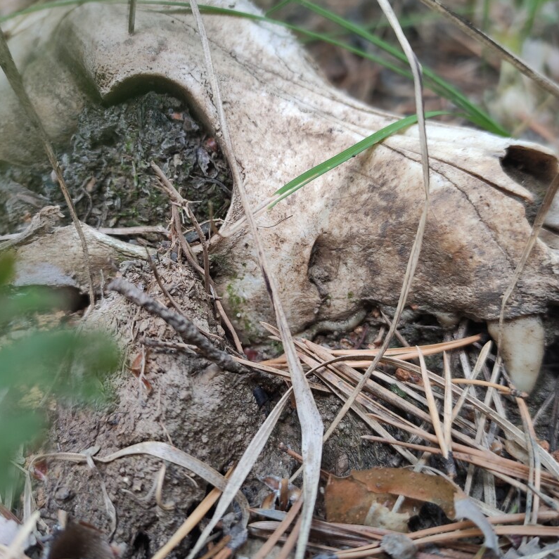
Tell me the distance between the camera and the thin dry stick @ 178,325. Use m. Tell me briefly. 0.146 m from the camera.
Estimate the actual length of the thin dry stick @ 178,325. Use m. Tell me briefly. My estimate is 0.033 m.
Which one is closer up, the green grass blade @ 387,48 or the animal skull @ 338,204? Tell me briefly. The animal skull, it seems.
Looking at the picture, what's the actual width of the thin dry stick @ 178,325, in m? Tell me briefly. Approximately 0.003 m.
